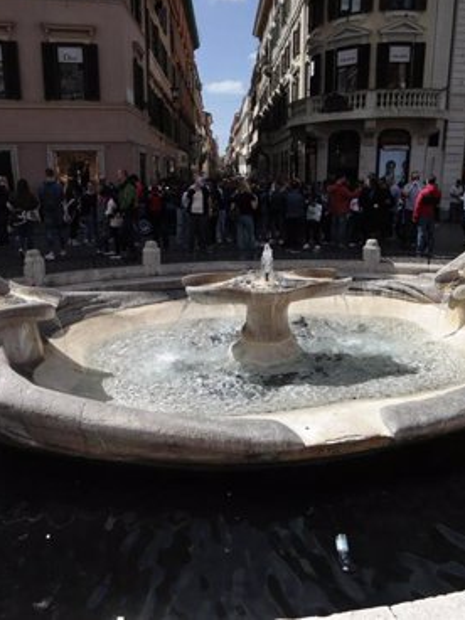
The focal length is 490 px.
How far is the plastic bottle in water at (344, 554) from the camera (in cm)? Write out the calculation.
Edges: (340, 532), (346, 572)
Physical span ≈ 21.7 cm
Span in the image = √((346 − 340)² + (572 − 532)²) = 40 px
Depth = focal length × physical span ÷ span in the image = 490 × 21.7 ÷ 40 = 265.8 cm
